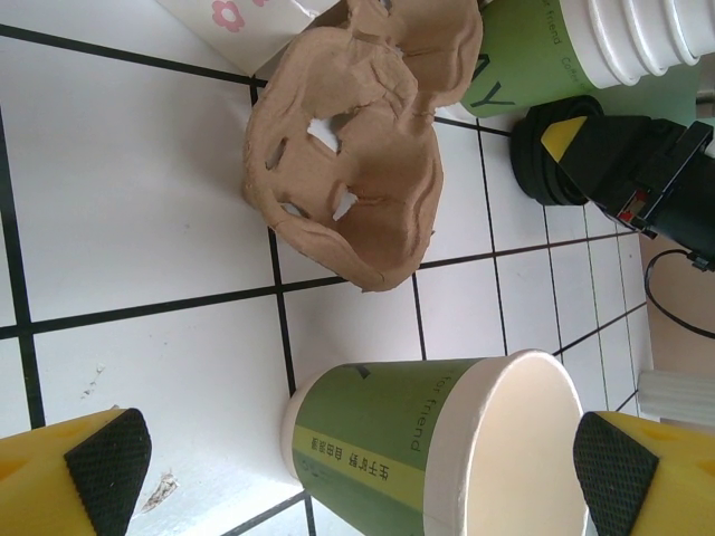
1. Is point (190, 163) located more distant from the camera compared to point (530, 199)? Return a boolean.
false
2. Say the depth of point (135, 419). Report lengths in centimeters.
9.1
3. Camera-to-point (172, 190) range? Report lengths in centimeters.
18.1
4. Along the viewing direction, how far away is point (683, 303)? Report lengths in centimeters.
63.2
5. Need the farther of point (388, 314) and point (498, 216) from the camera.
point (498, 216)
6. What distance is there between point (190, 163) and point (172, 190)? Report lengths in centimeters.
1.5
